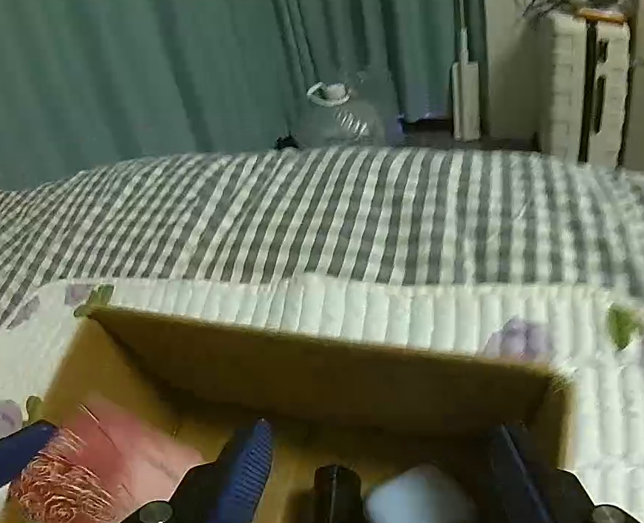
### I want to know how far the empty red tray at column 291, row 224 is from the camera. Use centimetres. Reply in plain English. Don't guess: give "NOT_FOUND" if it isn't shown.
NOT_FOUND

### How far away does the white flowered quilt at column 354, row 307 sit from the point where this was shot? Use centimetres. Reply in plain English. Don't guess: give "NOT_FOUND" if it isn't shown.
Roughly 30.3 cm from the viewpoint.

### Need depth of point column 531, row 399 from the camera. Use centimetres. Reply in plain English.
14.6 cm, roughly.

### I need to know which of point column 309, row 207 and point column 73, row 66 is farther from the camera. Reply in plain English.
Point column 73, row 66, I'd say.

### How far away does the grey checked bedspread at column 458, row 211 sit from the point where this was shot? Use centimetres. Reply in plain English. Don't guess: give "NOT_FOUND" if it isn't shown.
Roughly 34.5 cm.

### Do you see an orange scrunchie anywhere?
no

